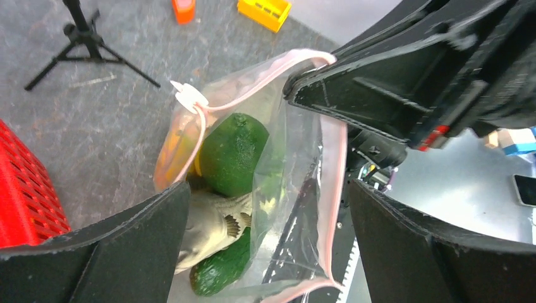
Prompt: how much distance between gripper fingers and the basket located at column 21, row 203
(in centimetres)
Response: 14.9 cm

